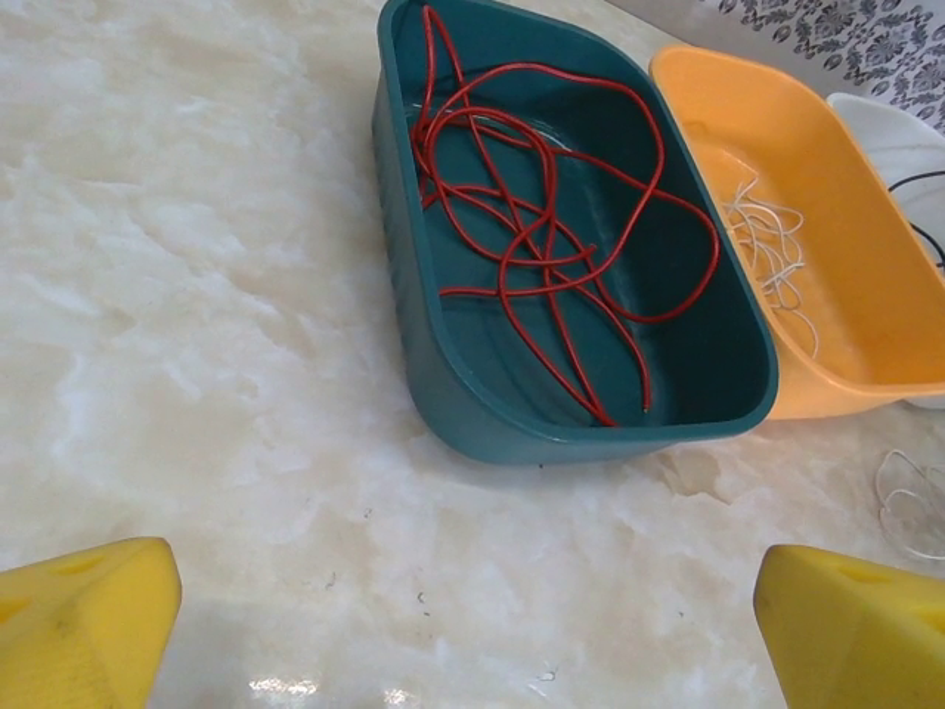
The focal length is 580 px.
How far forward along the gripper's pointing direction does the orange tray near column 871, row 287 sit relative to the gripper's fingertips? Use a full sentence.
Along the gripper's pointing direction, the orange tray near column 871, row 287 lies ahead of the fingertips by 28.4 centimetres.
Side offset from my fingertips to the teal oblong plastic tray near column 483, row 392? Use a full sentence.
The lateral move that lines the hand up with the teal oblong plastic tray near column 483, row 392 is 0.5 centimetres to the right.
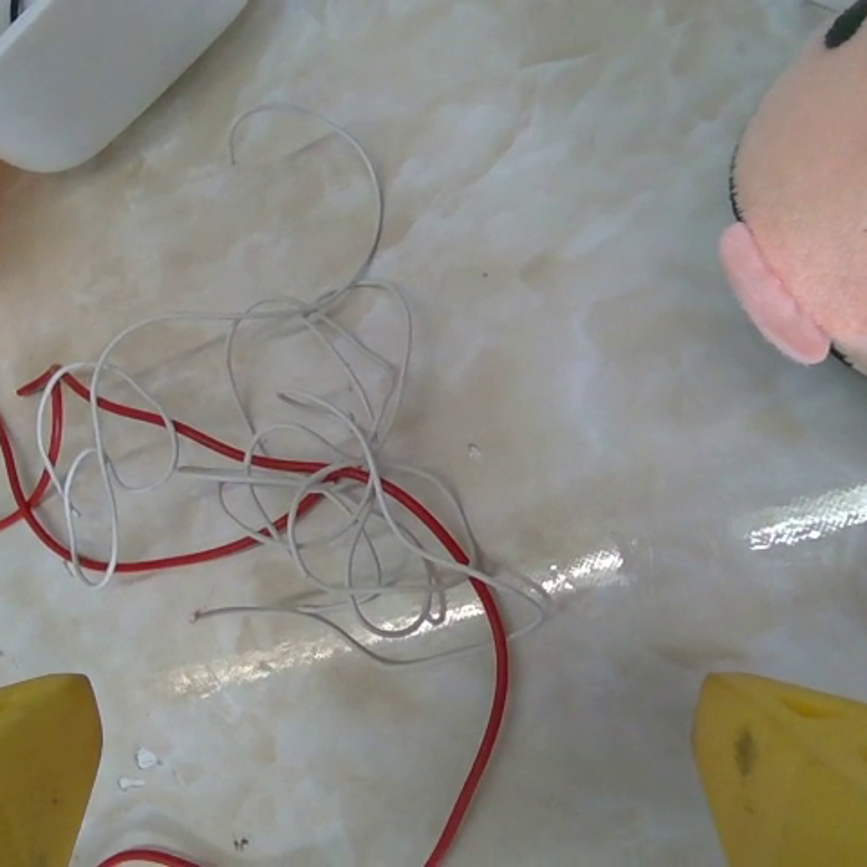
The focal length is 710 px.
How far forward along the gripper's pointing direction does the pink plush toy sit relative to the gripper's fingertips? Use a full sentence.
Along the gripper's pointing direction, the pink plush toy lies ahead of the fingertips by 5.5 centimetres.
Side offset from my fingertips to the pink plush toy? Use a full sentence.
The lateral move that lines the hand up with the pink plush toy is 7.8 centimetres to the right.
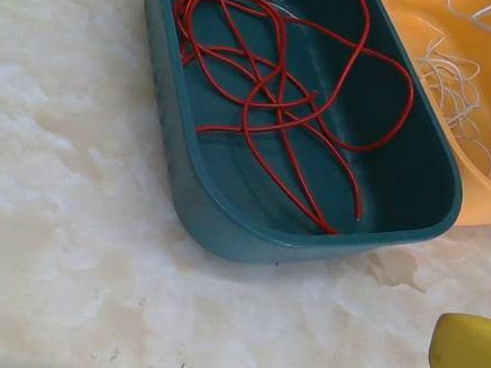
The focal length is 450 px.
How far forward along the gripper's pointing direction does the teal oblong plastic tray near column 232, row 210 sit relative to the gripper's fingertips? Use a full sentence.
Along the gripper's pointing direction, the teal oblong plastic tray lies ahead of the fingertips by 9.0 centimetres.
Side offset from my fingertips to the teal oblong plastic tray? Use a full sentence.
The lateral move that lines the hand up with the teal oblong plastic tray is 0.9 centimetres to the right.
